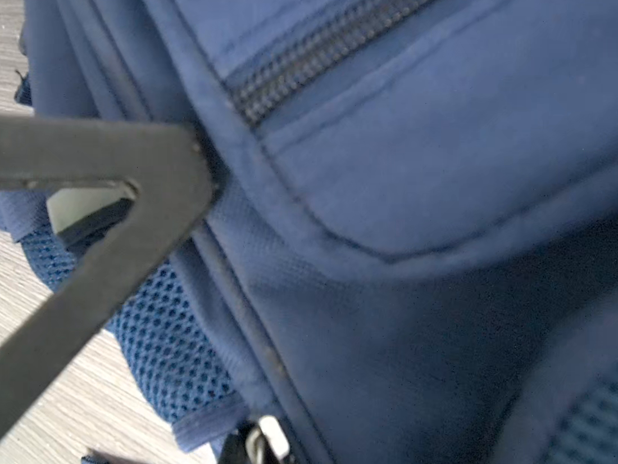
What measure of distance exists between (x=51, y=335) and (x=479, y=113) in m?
0.07

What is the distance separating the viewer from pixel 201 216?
0.215 feet

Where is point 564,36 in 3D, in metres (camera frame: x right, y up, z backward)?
(0.034, 0.024, -0.056)

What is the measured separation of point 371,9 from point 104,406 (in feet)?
0.66

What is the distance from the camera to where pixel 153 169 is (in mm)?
62

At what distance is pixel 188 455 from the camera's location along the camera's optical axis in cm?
16.3

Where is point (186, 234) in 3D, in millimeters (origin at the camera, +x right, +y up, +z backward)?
(-22, 0, -65)

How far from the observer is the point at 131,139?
61mm

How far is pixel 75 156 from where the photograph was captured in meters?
0.06

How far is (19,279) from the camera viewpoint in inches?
7.78

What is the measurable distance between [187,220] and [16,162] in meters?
0.03

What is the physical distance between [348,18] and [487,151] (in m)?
0.03

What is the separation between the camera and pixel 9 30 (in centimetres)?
18.6

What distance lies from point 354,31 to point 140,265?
49 millimetres

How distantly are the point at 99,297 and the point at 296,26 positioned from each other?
0.170 feet

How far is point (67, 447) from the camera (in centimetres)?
19.0

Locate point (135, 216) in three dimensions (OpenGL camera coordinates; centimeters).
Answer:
(-3.0, 0.2, -6.2)

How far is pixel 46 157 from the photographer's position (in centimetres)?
5.8
